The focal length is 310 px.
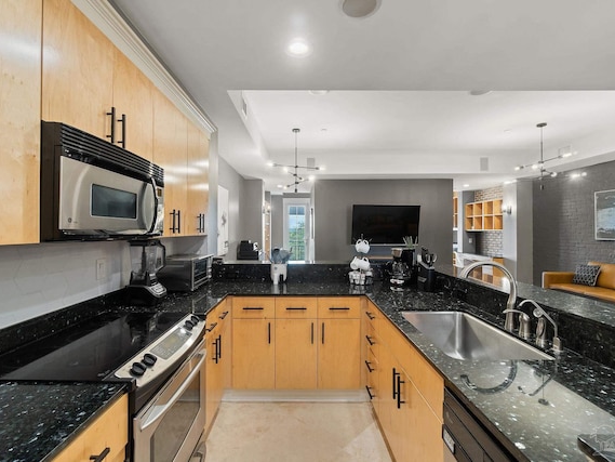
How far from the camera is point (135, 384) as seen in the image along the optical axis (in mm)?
1083

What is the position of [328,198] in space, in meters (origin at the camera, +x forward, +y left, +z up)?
(6.68, -0.44, 0.69)

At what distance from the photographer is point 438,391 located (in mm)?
1211

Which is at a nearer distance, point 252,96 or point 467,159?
point 252,96

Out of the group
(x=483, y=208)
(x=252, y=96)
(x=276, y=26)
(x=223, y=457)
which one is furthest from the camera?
(x=483, y=208)

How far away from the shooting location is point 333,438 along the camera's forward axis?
218cm

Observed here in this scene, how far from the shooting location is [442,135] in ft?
15.6

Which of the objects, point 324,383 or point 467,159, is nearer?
point 324,383

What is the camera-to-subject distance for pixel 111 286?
203 cm

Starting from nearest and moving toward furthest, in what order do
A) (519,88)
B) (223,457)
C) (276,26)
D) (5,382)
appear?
(5,382) → (276,26) → (223,457) → (519,88)

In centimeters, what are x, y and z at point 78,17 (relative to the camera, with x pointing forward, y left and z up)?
(126, 93, 86)

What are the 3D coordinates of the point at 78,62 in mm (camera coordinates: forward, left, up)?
(1258, 925, 681)

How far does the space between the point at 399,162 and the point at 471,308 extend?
13.9 ft

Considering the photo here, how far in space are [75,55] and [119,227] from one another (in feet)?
2.35

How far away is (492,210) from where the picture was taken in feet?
26.4

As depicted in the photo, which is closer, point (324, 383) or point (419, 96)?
point (324, 383)

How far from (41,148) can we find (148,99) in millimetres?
897

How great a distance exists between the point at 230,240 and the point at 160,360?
4.62m

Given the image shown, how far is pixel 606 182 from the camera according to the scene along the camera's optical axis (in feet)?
17.4

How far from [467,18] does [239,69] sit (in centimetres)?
134

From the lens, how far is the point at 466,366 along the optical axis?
121 cm

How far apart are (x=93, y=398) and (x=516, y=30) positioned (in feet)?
8.14

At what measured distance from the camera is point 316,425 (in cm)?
231
